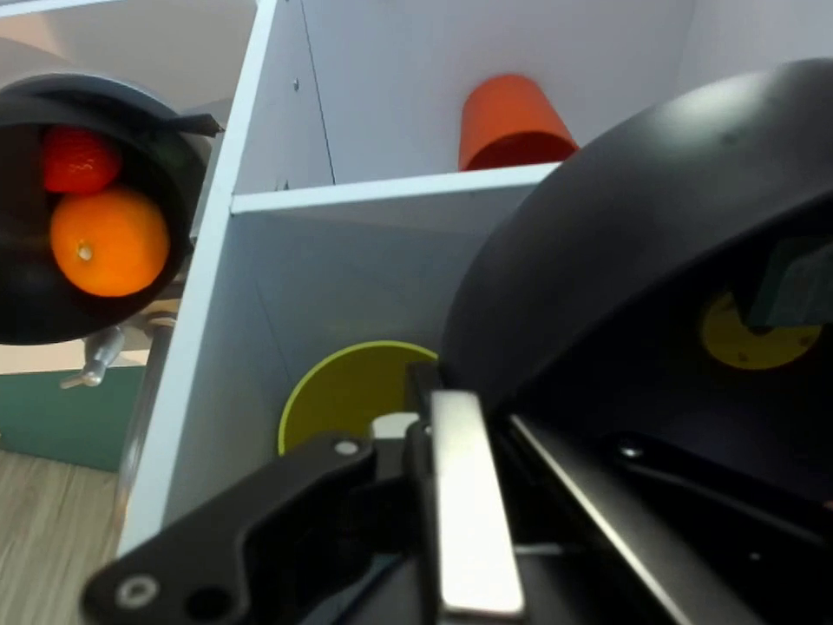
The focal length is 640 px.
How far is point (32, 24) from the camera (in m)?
0.330
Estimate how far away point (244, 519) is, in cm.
9.4
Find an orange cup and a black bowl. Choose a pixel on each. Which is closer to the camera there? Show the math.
Orange cup: pixel (517, 121), depth ~ 37.6 cm
Black bowl: pixel (590, 234), depth ~ 11.7 cm
Comparison: 11.7 < 37.6
Closer to the camera: black bowl
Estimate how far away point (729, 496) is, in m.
0.106
